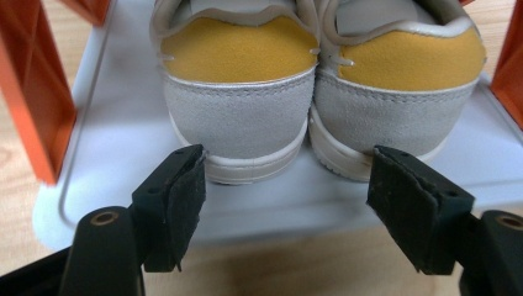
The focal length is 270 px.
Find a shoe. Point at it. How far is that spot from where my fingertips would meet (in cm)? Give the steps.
Where the fingertips would meet: at (284, 165), depth ~ 11.4 cm
Shoe: at (402, 56), depth ~ 7.6 cm
Forward = object depth - fingertip depth = 7.6 - 11.4 = -3.8 cm
Right of the fingertips ~ 3.1 cm
Down from the fingertips ~ -3.4 cm
Total distance = sqrt(forward**2 + right**2 + down**2) = sqrt((-3.8)**2 + 3.1**2 + (-3.4)**2) = 6.0 cm
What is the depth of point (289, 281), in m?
0.109
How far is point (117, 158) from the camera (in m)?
0.125
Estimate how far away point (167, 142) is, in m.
0.131
